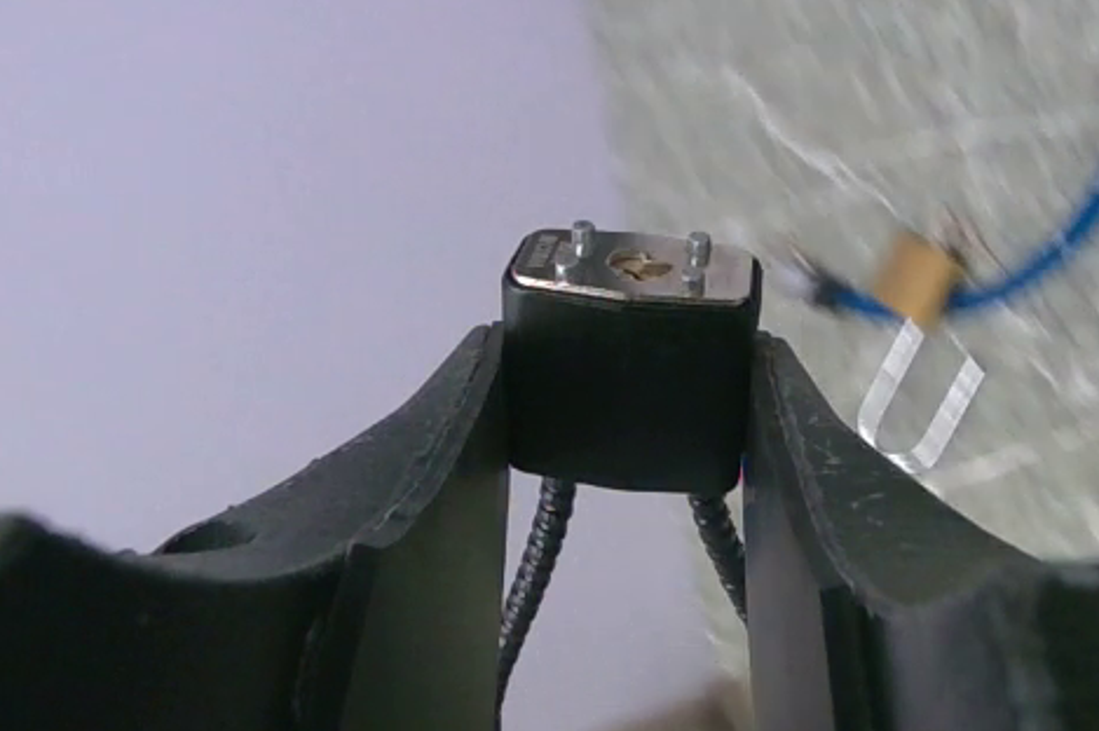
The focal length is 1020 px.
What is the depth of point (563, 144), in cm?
95.3
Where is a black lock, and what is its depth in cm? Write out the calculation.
Position in the image: (626, 303)
Edges: (617, 487), (637, 235)
Size in pixels = √((637 - 617)² + (487 - 235)²) = 253 px
True size ≈ 3.4 cm
Depth = focal length × true size / size in pixels = 1020 × 3.4 / 253 = 13.7 cm
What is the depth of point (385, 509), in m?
0.083
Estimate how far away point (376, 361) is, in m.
0.774
